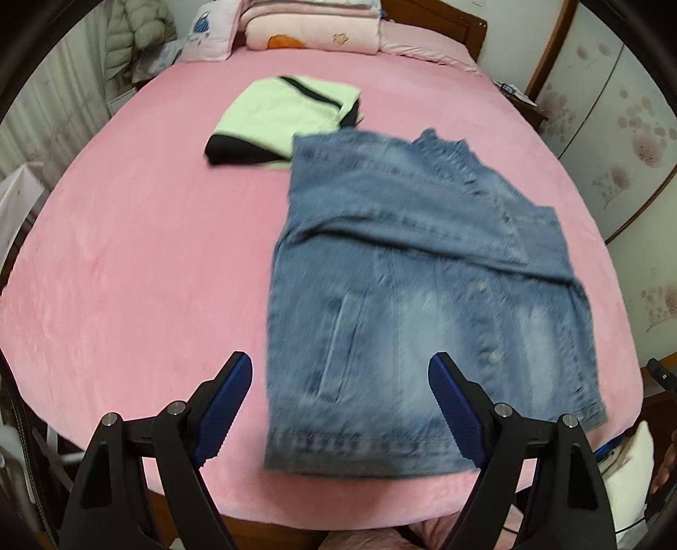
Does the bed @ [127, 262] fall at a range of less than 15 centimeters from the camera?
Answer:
Nope.
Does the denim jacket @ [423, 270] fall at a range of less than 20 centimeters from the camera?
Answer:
Nope.
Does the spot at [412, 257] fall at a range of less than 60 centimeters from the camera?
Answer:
Yep.
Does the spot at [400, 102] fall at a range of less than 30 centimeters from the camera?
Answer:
Nope.
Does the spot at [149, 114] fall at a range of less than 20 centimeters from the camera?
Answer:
Nope.
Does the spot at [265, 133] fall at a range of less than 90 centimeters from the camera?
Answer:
Yep.
